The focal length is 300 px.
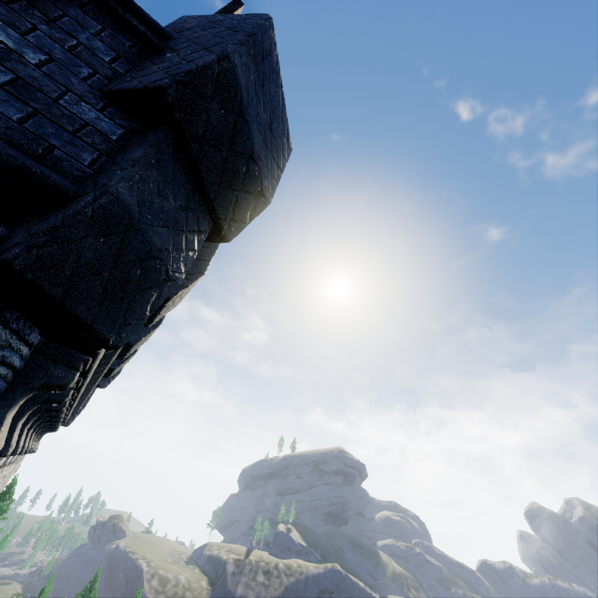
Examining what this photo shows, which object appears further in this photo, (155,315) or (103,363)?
(155,315)

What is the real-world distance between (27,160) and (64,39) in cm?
115

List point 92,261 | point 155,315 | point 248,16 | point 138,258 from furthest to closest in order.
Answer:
point 155,315 > point 248,16 > point 138,258 > point 92,261

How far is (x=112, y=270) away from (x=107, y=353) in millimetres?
2086

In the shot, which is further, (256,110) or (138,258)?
(256,110)

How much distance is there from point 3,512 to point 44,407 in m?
58.0

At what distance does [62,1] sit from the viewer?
2139 millimetres

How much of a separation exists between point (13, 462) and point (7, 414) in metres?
5.82

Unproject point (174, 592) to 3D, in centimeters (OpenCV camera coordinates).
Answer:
(-3311, 7801, 7938)

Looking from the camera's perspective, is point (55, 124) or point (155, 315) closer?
point (55, 124)

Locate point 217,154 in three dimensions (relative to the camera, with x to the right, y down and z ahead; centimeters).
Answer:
(-67, -118, 245)

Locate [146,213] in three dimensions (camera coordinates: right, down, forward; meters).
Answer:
(-1.00, -0.56, 1.97)

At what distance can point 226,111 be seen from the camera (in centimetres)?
237

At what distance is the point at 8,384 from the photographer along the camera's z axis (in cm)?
217

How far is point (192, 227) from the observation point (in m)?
2.47

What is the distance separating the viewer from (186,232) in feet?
7.89

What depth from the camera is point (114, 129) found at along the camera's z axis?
2014 mm

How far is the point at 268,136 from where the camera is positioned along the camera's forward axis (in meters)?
3.06

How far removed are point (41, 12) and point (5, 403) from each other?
2.69 meters

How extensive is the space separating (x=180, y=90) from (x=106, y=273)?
1319 millimetres

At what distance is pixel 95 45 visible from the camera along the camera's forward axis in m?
2.18

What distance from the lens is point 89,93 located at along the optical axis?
2.00 m

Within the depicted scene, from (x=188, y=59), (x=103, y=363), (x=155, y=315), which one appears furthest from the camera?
(x=155, y=315)
